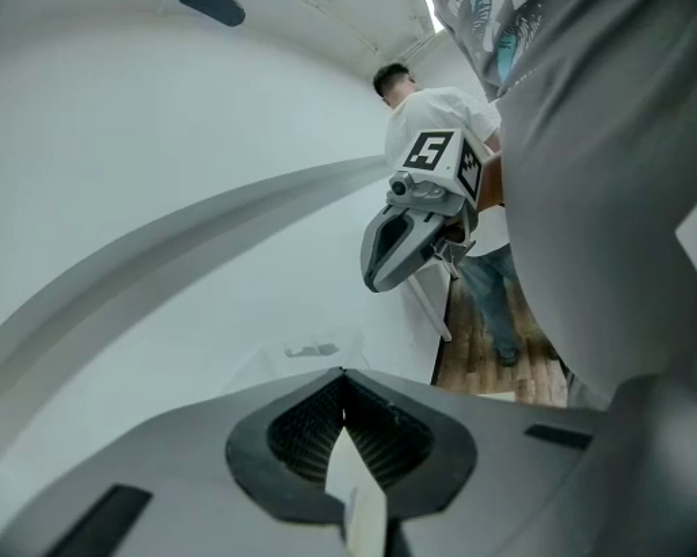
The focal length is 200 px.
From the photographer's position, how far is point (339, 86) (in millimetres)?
1489

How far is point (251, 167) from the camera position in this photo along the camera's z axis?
0.552 meters

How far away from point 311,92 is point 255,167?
3.294ft

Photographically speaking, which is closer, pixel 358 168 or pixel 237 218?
pixel 237 218

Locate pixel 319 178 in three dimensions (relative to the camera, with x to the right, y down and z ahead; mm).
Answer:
(-150, -517, 974)

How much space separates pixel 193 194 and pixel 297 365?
1.675 feet

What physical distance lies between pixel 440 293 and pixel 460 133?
159.1 centimetres

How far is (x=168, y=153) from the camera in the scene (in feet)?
1.225

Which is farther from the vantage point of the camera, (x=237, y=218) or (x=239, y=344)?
(x=237, y=218)

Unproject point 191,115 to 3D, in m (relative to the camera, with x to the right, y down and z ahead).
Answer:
(-0.505, -0.516, 0.440)

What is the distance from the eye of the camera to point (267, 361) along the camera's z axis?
571 millimetres

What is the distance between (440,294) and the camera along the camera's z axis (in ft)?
5.239

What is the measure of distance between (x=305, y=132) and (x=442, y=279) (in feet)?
5.171

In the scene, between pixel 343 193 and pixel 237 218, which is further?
pixel 343 193

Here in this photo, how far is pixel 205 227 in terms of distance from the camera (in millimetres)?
550

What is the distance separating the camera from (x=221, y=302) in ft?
1.750

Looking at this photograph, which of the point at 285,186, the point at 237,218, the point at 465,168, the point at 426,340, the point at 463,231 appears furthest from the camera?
the point at 426,340

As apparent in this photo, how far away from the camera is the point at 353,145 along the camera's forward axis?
110.8 centimetres

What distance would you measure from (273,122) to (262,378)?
38.02 inches

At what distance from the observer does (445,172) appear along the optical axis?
7.04 inches

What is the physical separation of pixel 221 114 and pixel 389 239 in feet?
2.555

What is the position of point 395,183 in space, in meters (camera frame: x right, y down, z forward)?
(0.057, -0.115, 0.230)

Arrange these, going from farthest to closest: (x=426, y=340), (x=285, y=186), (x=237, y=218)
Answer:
(x=426, y=340) > (x=285, y=186) > (x=237, y=218)
